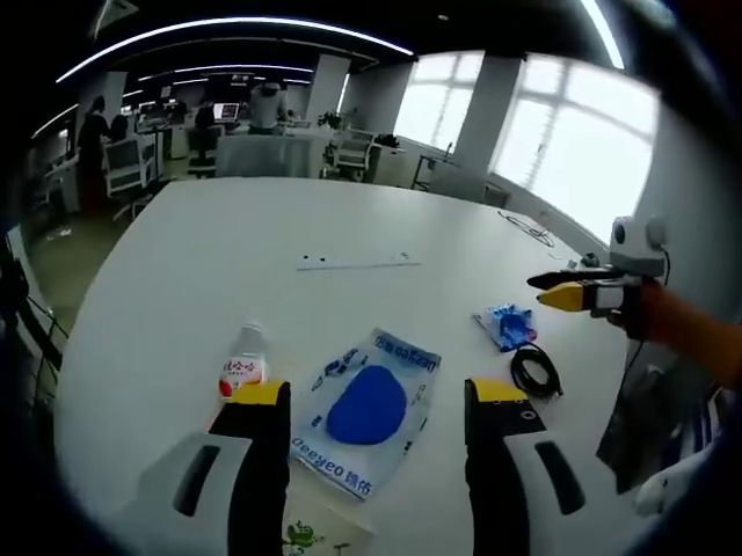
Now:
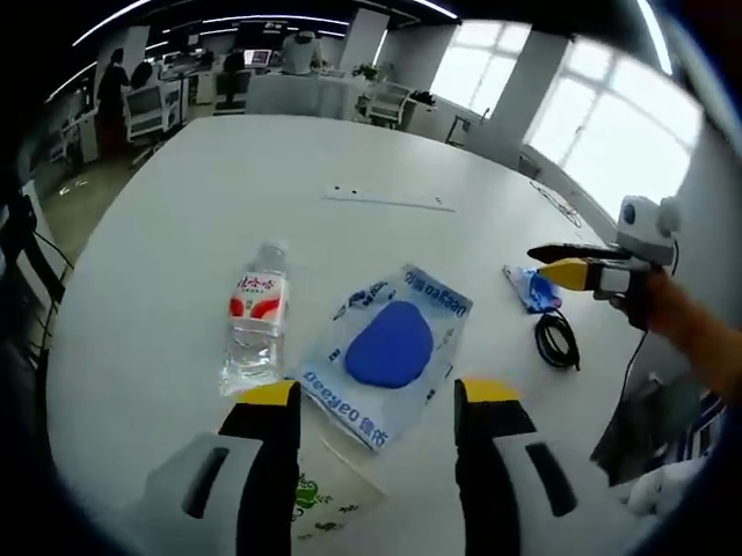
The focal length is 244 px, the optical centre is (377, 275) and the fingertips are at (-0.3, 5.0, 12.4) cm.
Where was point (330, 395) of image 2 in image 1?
[316, 455]
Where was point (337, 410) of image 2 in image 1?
[324, 468]
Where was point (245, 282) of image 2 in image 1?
[230, 365]
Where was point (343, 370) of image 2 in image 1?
[326, 433]
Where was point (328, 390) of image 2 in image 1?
[314, 452]
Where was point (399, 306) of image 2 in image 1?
[372, 370]
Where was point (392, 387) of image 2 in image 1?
[372, 443]
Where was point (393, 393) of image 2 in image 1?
[373, 448]
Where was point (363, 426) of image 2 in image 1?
[349, 479]
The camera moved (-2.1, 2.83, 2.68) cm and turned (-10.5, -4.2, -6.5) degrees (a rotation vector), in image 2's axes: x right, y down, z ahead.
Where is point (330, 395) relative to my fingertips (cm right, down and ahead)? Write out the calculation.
In image 1: (316, 455)
Lens distortion: too large to triangulate
Depth by eye ≈ 18.0 cm
Right of the camera ≈ -3.8 cm
Down from the camera ≈ 9.8 cm
From the fingertips = (right, down, depth) − fingertips = (-3.8, 9.8, 18.0) − (-0.3, 5.0, 12.4) = (-3.5, 4.8, 5.6) cm
Would the fingertips close on that exact spot? no
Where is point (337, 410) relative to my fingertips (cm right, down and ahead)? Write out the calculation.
In image 1: (324, 468)
Lens distortion: too large to triangulate
Depth by eye ≈ 17.0 cm
Right of the camera ≈ -3.1 cm
Down from the camera ≈ 10.7 cm
From the fingertips = (right, down, depth) − fingertips = (-3.1, 10.7, 17.0) − (-0.3, 5.0, 12.4) = (-2.8, 5.7, 4.6) cm
Would the fingertips close on that exact spot? no
